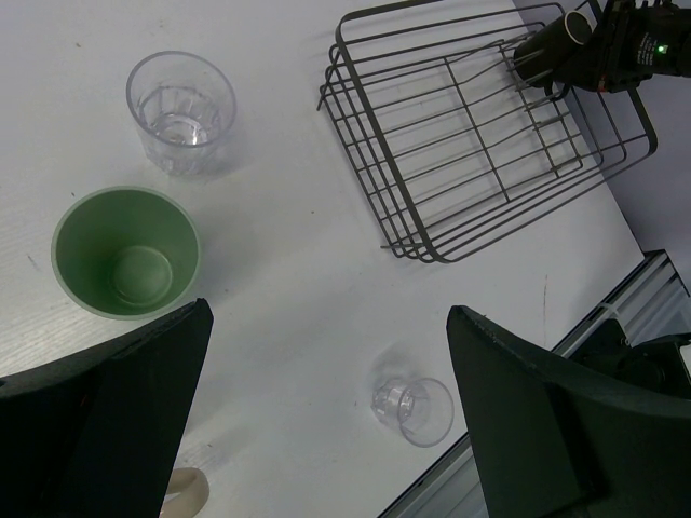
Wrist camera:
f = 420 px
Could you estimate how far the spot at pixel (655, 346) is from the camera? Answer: Somewhere near 18.4 in.
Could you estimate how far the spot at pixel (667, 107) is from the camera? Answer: Somewhere near 23.7 in.
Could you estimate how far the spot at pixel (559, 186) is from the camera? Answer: Somewhere near 24.7 in.
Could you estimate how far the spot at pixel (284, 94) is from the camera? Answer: Somewhere near 18.6 in.
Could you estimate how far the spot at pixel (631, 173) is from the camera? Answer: Somewhere near 26.9 in.
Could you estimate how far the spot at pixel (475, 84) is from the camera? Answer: Somewhere near 23.2 in.
